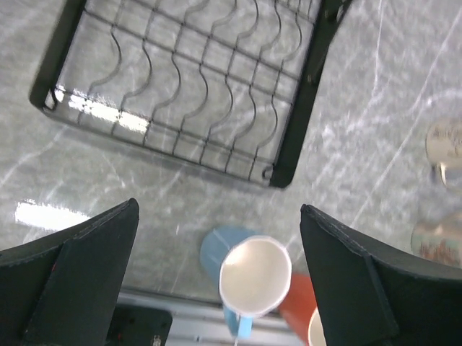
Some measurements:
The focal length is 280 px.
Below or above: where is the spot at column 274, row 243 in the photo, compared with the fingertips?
The spot at column 274, row 243 appears below the fingertips in the photo.
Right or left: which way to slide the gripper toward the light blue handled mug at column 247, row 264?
Right.
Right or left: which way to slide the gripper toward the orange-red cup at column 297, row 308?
Right.
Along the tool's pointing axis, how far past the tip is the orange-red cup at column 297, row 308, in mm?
I'd say 15 mm.
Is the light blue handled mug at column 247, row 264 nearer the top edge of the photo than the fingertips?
No.
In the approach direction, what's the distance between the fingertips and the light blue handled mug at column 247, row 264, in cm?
Still 5.1 cm.
